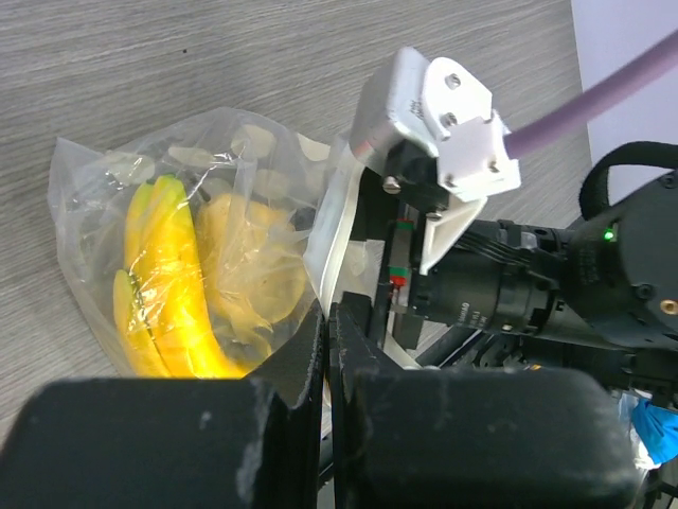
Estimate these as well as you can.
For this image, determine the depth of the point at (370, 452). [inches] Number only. 1.3
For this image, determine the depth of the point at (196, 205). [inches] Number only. 10.3
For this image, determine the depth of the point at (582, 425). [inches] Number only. 1.2
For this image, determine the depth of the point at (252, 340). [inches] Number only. 9.8
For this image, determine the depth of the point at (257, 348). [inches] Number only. 9.8
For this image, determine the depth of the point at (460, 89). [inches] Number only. 5.6
